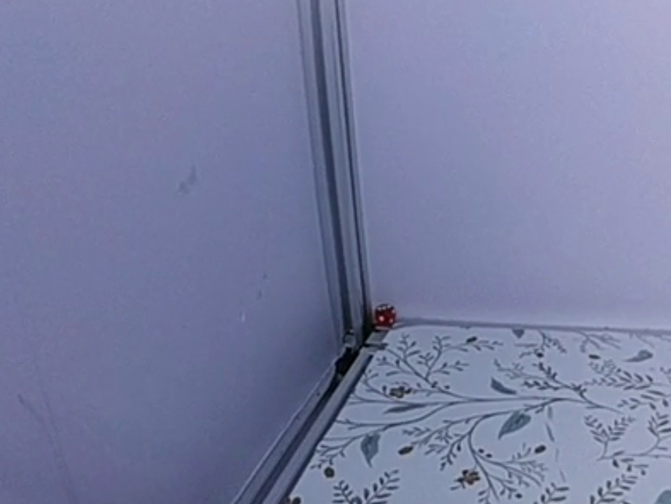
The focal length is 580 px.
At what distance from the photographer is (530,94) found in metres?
0.451

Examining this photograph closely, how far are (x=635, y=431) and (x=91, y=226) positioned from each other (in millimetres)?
343

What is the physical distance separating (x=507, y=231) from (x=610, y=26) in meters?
0.199

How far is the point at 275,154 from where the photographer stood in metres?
0.444

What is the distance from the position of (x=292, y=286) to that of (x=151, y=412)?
0.629 ft

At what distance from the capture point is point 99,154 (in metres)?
0.273

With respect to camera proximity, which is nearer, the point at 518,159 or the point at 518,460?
the point at 518,460

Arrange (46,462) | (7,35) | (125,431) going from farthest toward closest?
(125,431) > (46,462) > (7,35)

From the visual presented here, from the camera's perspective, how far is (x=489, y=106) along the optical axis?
467mm

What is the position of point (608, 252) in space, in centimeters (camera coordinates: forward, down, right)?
(46.8, -0.3, 23.7)

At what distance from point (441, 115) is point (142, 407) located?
336 mm

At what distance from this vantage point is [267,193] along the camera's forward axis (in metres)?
0.434

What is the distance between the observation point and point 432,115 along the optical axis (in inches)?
19.24

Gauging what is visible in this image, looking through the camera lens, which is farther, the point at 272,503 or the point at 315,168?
the point at 315,168

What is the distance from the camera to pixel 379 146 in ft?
1.691

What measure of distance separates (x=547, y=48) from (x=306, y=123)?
211 mm

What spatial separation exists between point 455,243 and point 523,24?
203 millimetres

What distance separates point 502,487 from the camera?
0.303 m

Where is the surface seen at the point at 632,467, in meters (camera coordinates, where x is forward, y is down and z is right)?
(0.296, 0.126, 0.174)

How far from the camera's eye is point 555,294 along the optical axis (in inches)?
19.63

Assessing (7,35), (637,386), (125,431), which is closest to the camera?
(7,35)

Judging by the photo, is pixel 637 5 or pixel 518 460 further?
pixel 637 5

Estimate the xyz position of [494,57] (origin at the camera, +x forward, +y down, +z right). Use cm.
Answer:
(45.2, -16.3, 12.7)
